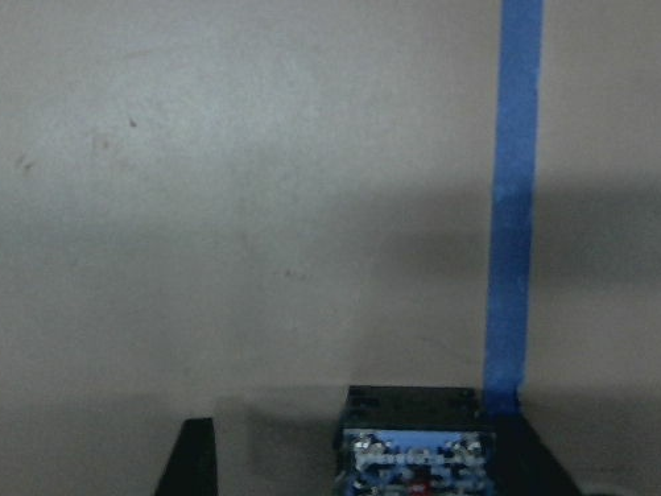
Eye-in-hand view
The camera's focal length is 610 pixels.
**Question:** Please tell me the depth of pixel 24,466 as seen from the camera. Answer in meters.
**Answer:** 0.17 meters

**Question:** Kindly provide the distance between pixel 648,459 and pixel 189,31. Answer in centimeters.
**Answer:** 16 centimeters

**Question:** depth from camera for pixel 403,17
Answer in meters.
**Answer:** 0.15 meters

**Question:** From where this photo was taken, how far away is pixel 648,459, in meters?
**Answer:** 0.16 meters

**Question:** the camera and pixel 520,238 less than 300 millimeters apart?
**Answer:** Yep

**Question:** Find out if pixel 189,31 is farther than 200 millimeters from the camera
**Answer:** Nope

